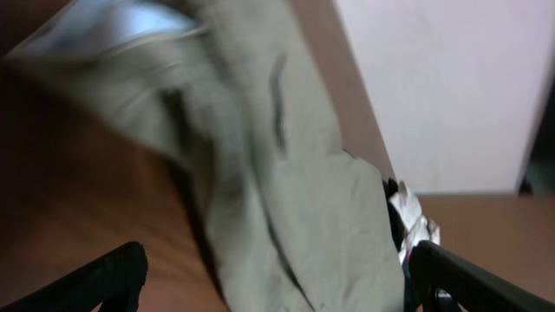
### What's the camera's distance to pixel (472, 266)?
Around 0.072m.

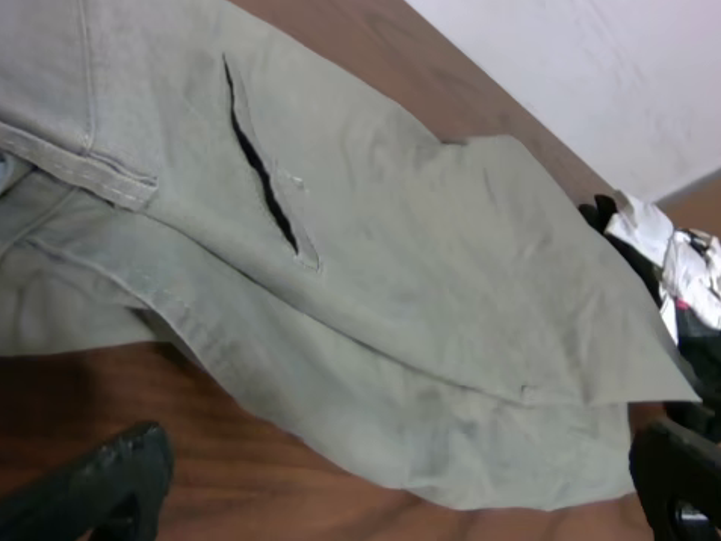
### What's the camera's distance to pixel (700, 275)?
Around 0.615m.

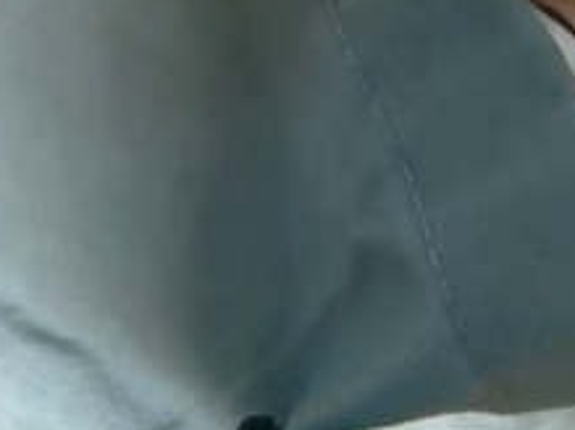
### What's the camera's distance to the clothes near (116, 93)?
Around 0.184m.

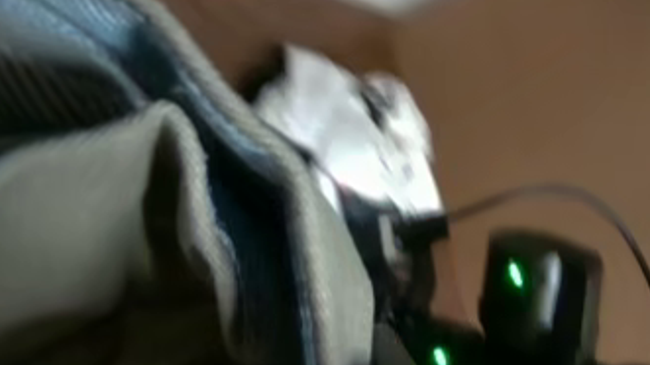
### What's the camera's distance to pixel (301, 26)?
Around 0.966m.

